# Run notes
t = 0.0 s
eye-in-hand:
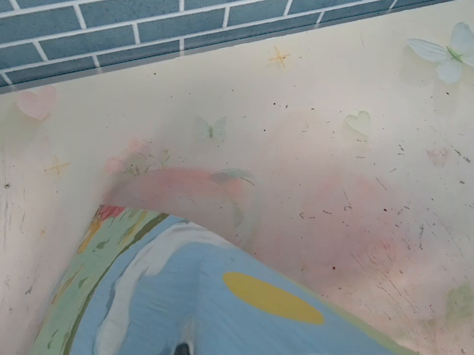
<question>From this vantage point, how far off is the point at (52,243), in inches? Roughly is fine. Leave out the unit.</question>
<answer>14</answer>
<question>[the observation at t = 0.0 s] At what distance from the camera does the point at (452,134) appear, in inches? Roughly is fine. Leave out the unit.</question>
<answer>18</answer>
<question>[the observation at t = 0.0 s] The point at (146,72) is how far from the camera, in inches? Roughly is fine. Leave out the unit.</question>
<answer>17</answer>
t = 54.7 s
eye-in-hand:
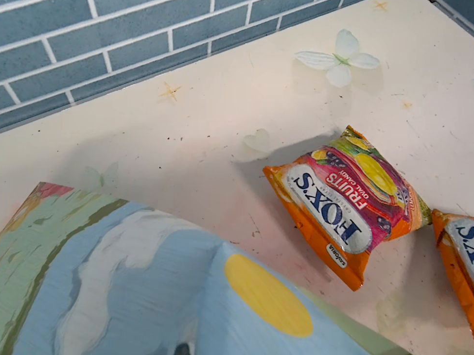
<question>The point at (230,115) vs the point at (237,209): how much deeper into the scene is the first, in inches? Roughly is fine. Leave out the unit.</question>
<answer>2</answer>
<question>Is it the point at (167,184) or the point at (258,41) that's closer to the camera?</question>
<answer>point at (167,184)</answer>
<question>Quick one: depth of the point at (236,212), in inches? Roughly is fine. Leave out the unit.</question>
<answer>15</answer>
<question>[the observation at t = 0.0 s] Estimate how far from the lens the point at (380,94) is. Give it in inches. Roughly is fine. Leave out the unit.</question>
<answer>19</answer>
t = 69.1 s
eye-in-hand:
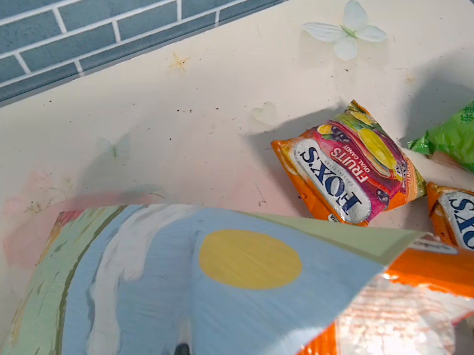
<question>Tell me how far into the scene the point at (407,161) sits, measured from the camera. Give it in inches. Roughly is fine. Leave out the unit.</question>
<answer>16</answer>
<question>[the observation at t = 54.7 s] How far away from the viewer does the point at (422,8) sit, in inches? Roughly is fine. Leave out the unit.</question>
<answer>23</answer>
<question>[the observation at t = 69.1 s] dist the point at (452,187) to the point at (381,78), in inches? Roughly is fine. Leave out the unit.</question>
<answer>6</answer>
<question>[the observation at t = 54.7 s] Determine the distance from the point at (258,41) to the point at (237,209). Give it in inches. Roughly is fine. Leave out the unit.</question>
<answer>10</answer>
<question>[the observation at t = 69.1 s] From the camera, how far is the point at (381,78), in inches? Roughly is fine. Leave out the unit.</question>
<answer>19</answer>
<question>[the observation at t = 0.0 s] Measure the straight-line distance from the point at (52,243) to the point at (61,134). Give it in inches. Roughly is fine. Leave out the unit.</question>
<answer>5</answer>
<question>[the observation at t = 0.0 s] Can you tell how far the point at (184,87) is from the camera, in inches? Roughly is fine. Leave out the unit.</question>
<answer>17</answer>
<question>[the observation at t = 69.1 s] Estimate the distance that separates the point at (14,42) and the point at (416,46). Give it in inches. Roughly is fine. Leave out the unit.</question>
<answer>21</answer>
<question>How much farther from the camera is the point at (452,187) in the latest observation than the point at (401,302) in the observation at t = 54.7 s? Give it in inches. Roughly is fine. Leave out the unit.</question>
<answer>3</answer>
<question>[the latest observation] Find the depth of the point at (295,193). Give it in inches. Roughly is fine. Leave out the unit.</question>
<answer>16</answer>
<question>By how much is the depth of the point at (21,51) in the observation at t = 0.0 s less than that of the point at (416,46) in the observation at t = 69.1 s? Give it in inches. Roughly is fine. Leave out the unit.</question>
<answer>5</answer>
